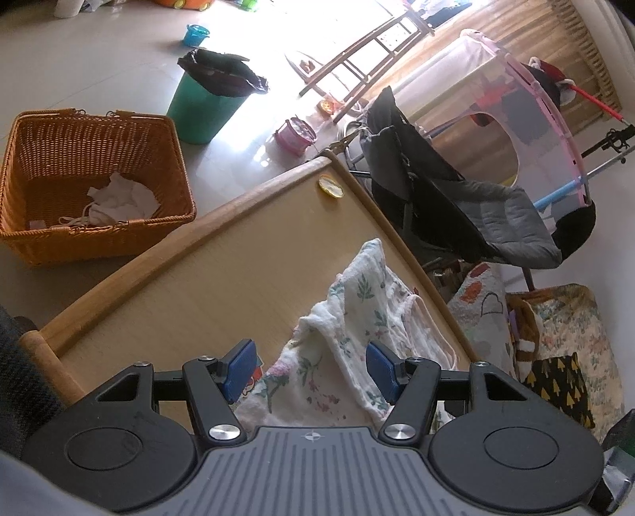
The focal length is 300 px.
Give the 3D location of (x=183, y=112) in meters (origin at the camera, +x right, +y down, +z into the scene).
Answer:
(-0.375, -0.477, 0.713)

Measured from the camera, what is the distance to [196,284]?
0.569ft

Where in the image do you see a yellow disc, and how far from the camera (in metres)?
(330, 186), 0.331 metres

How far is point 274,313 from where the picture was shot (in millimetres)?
207

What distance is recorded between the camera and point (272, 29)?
1.905 m

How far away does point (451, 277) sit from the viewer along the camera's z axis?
1254mm

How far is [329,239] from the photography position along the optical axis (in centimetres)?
29.2

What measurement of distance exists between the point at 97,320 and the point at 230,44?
1891mm

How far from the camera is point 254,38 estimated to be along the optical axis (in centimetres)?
160.4

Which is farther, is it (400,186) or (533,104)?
(533,104)

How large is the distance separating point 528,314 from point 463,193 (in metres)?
0.614

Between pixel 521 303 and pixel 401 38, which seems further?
pixel 401 38

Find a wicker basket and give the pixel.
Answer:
[52, 234]

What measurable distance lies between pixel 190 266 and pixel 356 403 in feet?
0.511

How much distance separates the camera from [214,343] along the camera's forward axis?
16.5 cm

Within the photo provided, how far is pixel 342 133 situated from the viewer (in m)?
1.648

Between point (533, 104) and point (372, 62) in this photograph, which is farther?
point (372, 62)

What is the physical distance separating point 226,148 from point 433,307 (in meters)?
0.861

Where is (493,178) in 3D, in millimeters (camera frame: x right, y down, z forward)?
(1558, -844, 2139)
